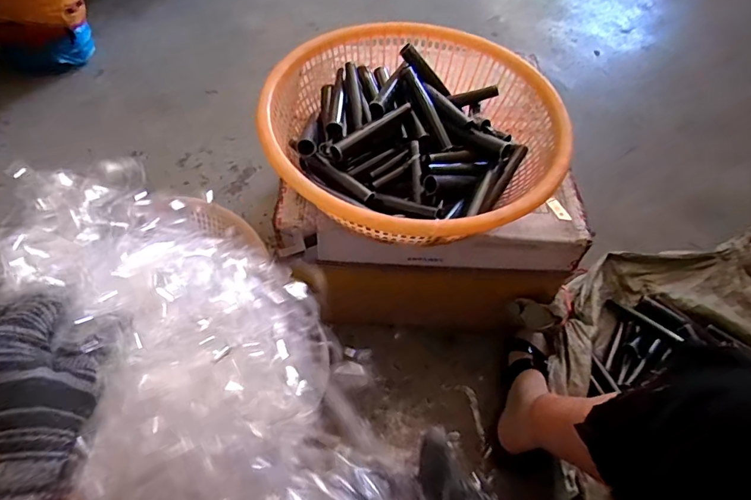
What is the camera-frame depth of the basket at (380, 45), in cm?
67.0
